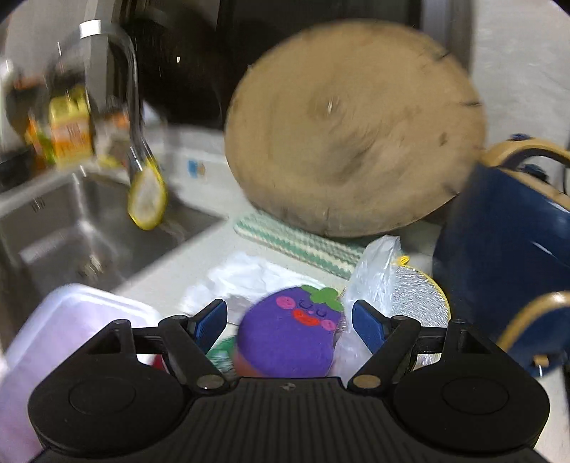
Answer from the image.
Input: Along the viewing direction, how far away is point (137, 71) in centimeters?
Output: 35.5 centimeters.
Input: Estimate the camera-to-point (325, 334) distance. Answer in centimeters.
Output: 17.5 centimeters, roughly.
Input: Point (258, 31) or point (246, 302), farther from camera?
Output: Point (258, 31) is further.
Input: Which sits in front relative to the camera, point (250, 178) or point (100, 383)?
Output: point (100, 383)
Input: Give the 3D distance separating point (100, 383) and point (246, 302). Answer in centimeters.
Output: Roughly 22.0 centimeters in a straight line.
